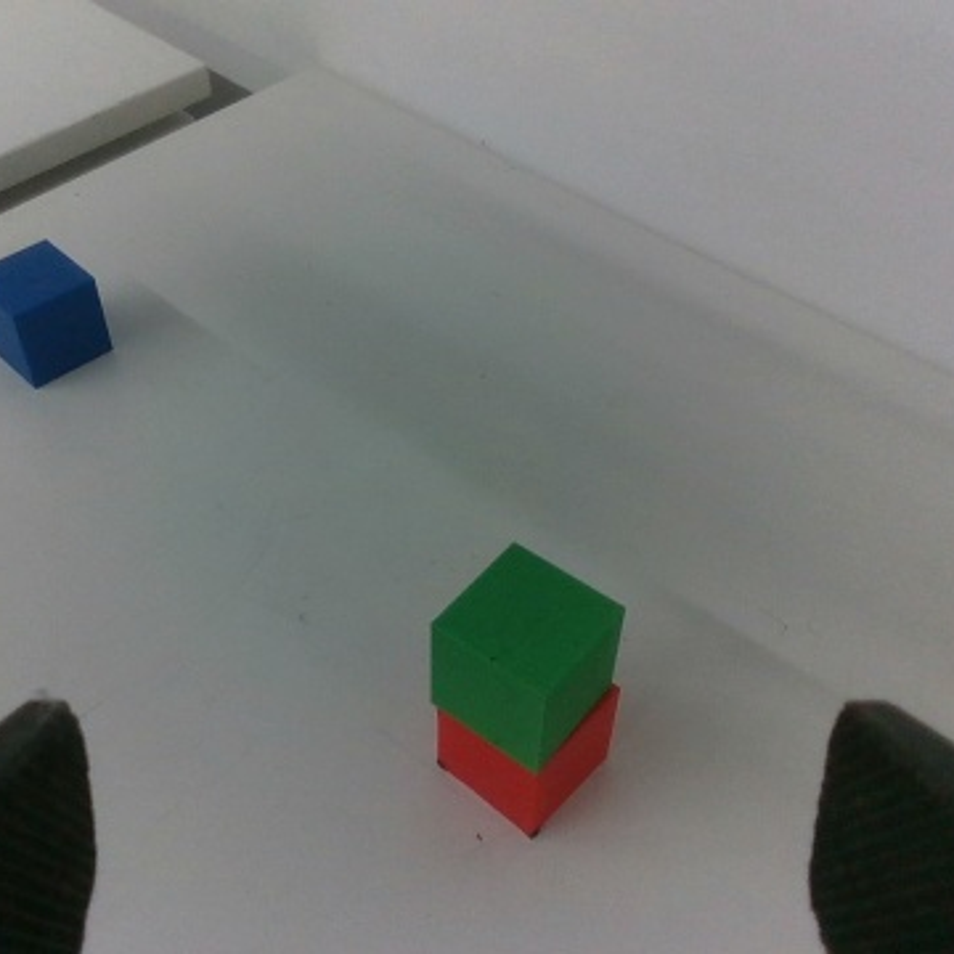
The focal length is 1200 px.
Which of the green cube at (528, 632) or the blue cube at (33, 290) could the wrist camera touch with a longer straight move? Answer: the blue cube
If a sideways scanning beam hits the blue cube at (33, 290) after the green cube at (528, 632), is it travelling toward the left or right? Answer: left
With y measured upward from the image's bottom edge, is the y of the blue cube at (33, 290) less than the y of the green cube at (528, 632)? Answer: no
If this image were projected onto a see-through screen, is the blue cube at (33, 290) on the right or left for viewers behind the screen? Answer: right
